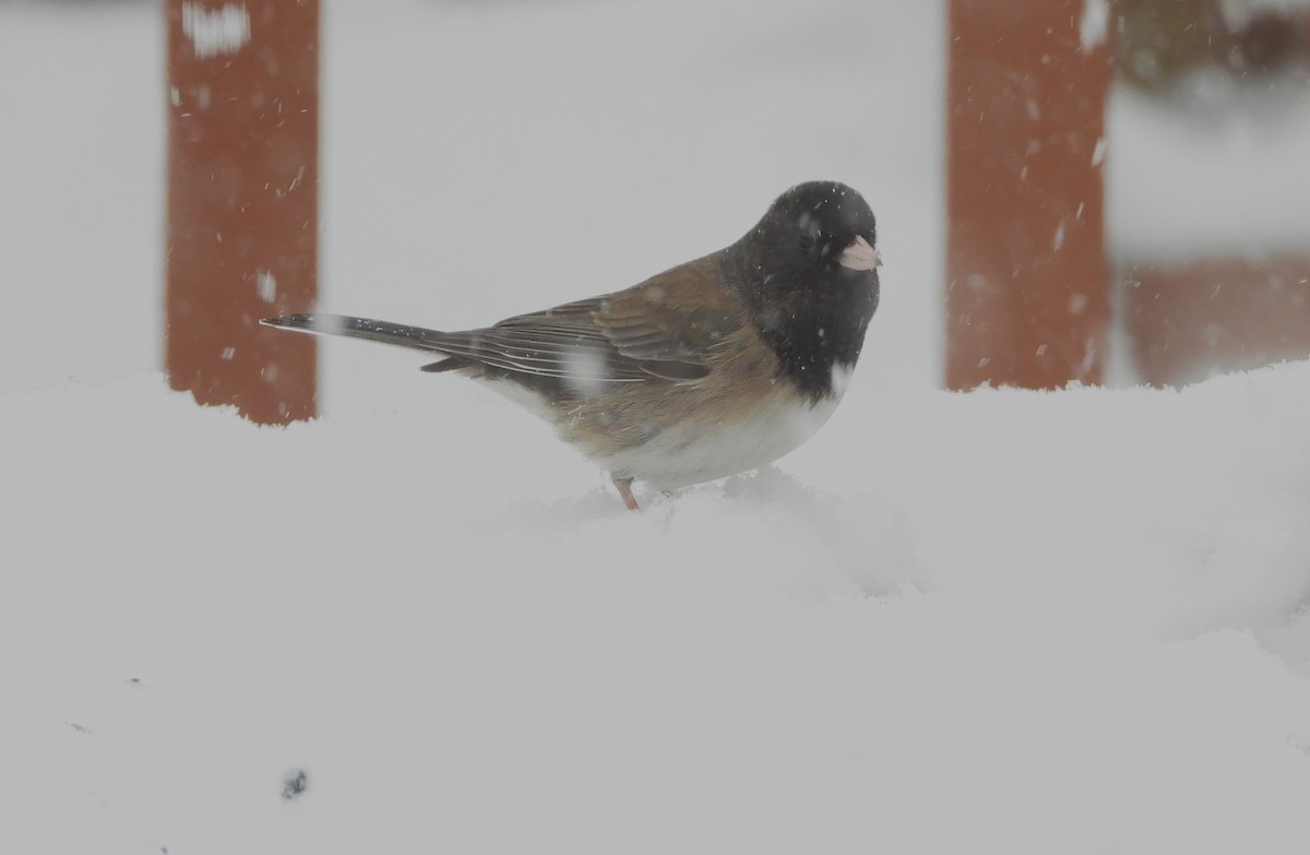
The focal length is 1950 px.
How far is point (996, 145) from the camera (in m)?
0.531
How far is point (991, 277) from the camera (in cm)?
53.6
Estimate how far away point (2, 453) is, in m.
0.424
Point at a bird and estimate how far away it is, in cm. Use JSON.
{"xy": [686, 349], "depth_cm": 43.6}
